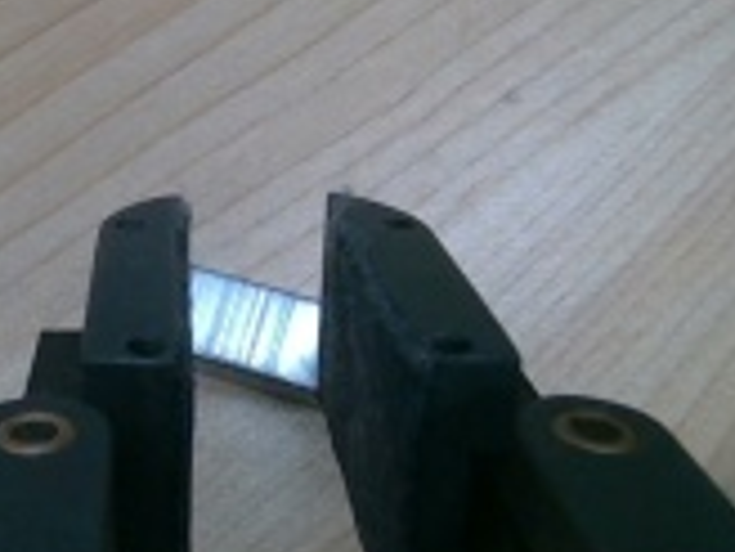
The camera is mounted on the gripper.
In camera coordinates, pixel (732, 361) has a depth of 15 cm.
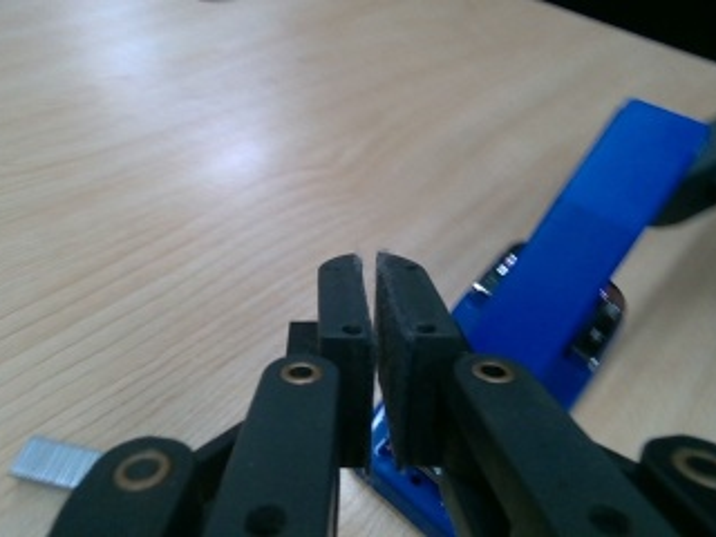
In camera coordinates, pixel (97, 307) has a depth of 19 cm.
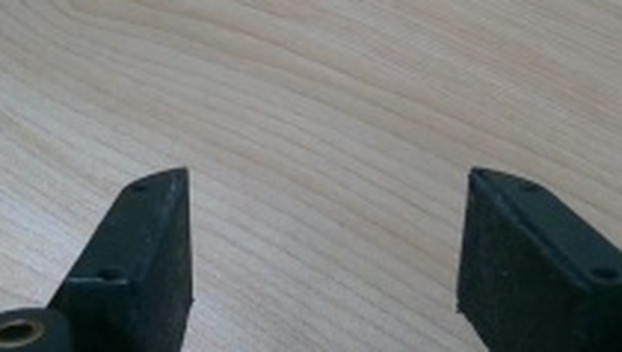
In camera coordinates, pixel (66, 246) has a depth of 16 cm.
